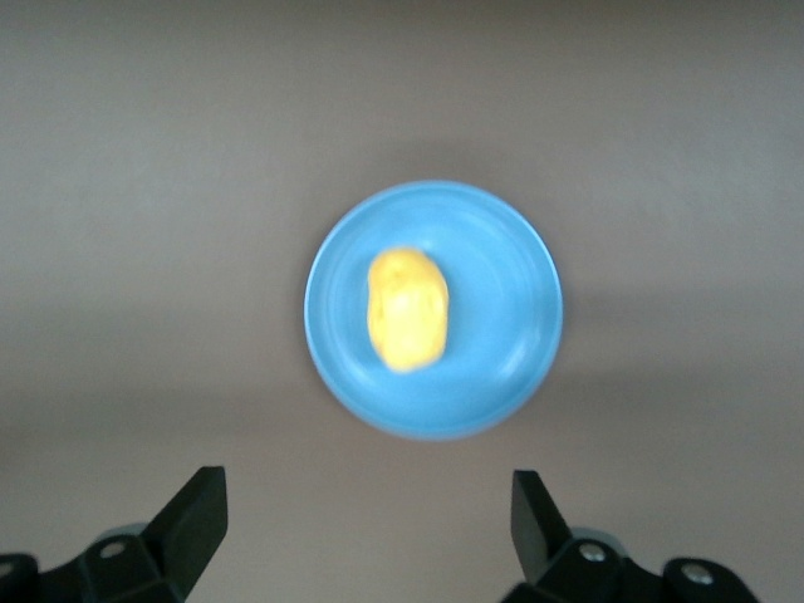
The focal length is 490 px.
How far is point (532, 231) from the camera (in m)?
0.372
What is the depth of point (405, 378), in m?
0.400
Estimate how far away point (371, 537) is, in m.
0.427
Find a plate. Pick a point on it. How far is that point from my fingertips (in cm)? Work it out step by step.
Where the fingertips would meet: pixel (373, 480), depth ≈ 16.4 cm
Plate: pixel (495, 264), depth ≈ 38.8 cm
Forward = object depth − fingertip depth = 38.8 − 16.4 = 22.4 cm
Right of the fingertips ≈ 8.3 cm
Down from the fingertips ≈ -9.1 cm
Distance = √(forward² + right² + down²) = √(22.4² + 8.3² + (-9.1)²) = 25.6 cm
